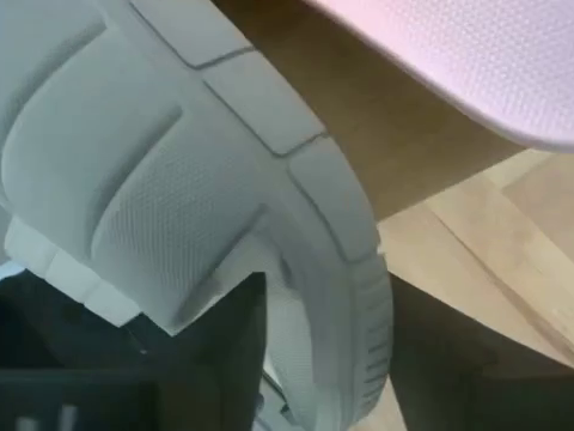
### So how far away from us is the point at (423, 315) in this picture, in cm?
8 centimeters or so.

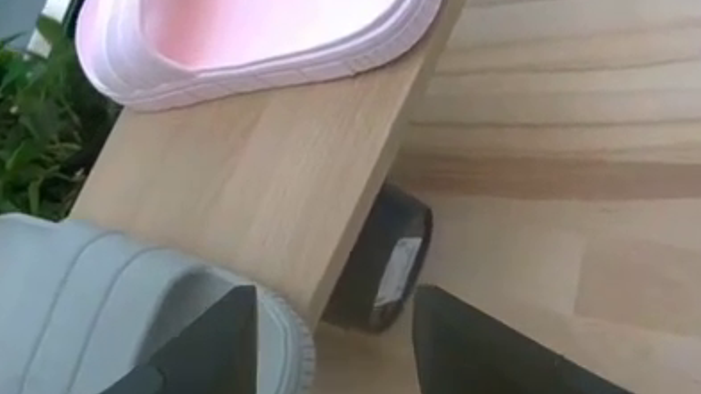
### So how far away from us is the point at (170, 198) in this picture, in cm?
32 centimeters or so.

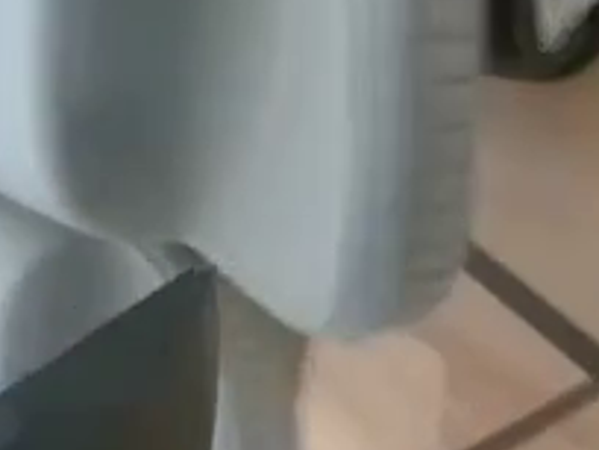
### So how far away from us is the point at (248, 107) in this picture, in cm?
15 centimeters or so.

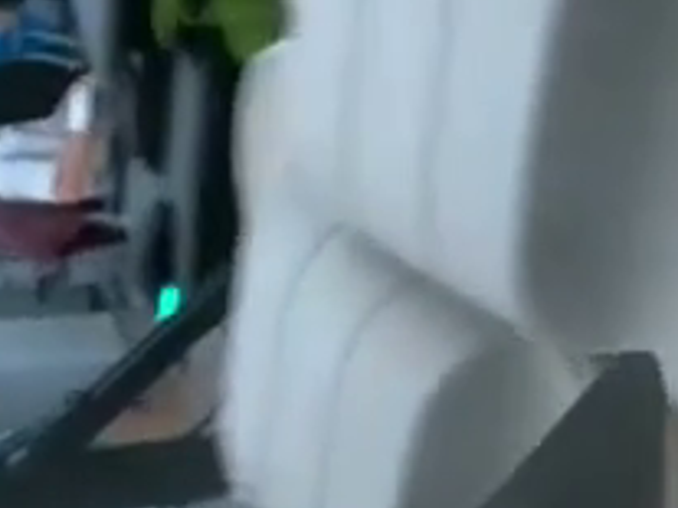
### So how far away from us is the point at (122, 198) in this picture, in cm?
145 centimeters or so.

